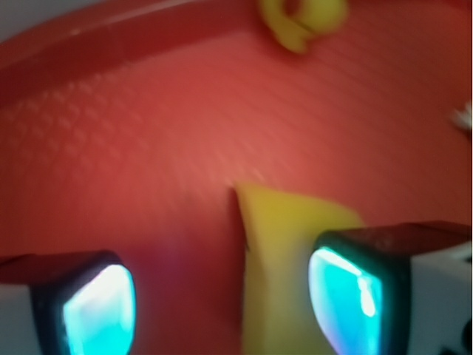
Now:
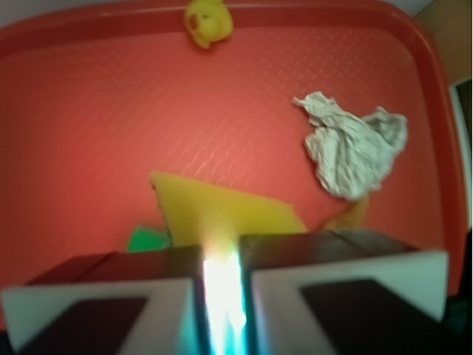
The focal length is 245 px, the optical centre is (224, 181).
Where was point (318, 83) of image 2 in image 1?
[470, 83]
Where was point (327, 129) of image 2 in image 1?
out of view
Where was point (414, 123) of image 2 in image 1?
out of view
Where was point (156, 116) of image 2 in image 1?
[241, 193]
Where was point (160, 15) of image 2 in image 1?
[210, 5]
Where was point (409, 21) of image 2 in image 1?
out of view
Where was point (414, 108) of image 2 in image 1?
out of view
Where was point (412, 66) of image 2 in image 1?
out of view
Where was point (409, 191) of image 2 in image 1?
out of view
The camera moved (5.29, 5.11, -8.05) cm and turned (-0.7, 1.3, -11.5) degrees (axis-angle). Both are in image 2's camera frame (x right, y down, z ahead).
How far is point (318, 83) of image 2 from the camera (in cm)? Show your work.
Same point in image 1: (470, 83)
Lens distortion: too large to triangulate
Estimated depth ≈ 18.7 cm
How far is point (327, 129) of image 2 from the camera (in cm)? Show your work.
Same point in image 1: out of view, so can't triangulate
Estimated depth ≈ 17.5 cm
